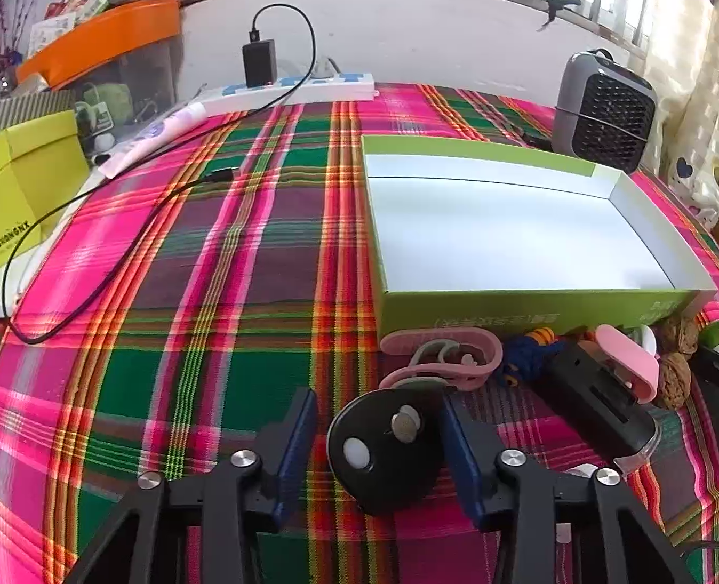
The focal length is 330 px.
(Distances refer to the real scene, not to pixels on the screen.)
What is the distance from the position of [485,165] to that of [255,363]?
21.4cm

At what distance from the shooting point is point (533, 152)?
21.6 cm

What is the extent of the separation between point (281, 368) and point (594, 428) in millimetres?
134

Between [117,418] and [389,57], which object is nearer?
[117,418]

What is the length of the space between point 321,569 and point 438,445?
0.202 feet

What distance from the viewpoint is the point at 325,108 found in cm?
35.3

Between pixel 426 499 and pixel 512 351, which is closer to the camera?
pixel 426 499

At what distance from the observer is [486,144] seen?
215mm

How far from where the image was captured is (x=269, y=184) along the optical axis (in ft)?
0.750

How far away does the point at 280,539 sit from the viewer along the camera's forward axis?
0.292 ft

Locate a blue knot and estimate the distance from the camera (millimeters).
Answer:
(529,354), 117 millimeters

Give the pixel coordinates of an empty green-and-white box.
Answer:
[511,226]

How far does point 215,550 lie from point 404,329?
3.92 inches

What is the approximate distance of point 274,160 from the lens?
0.837 ft

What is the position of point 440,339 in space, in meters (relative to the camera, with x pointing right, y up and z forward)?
(0.032, -0.019, 0.126)

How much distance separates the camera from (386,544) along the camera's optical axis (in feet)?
0.290

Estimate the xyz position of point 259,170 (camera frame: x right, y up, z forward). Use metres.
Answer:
(-0.082, 0.099, 0.246)

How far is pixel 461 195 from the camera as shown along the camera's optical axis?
0.721 ft

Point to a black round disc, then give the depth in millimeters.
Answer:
[385,453], 93 millimeters

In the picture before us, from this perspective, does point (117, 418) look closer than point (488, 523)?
No
